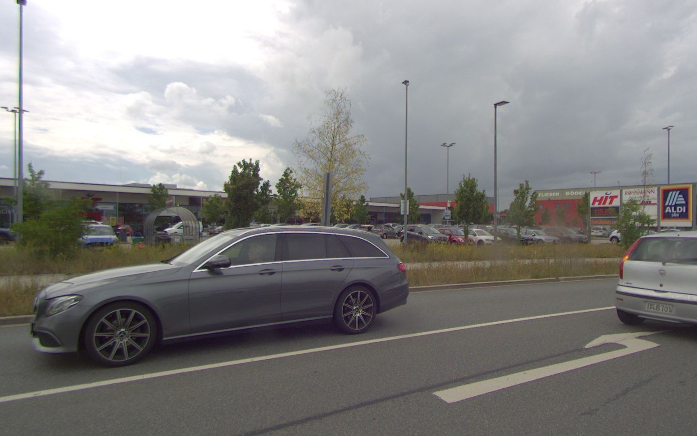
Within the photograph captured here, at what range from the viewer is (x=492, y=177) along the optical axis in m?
20.4

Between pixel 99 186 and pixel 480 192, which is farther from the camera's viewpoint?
pixel 99 186

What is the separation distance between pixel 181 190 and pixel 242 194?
151ft

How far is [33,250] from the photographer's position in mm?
12835

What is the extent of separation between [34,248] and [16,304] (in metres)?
6.86

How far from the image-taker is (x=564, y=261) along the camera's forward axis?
17.5m

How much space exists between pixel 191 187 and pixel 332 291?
208 ft

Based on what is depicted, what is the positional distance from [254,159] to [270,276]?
17.6 meters

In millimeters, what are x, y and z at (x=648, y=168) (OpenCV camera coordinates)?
(19649, -3109, 27899)

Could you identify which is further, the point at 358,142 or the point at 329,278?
the point at 358,142

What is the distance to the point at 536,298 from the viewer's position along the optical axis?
923 centimetres

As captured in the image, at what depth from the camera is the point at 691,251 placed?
695cm

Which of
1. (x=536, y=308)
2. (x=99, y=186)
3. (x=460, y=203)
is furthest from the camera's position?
(x=99, y=186)

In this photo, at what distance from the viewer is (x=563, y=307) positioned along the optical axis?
26.5 feet

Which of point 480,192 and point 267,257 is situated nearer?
point 267,257

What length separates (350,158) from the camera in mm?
18107

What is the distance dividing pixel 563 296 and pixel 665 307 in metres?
3.73

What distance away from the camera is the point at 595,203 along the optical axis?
3554cm

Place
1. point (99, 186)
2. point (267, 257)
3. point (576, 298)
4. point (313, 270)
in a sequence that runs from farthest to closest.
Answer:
point (99, 186)
point (576, 298)
point (313, 270)
point (267, 257)

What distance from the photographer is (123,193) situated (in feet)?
203

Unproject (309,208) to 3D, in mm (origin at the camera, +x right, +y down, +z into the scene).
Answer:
(-1574, -381, 17554)

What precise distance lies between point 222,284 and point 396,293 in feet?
8.53

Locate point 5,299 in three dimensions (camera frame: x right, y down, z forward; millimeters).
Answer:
(-6558, 1493, 8268)
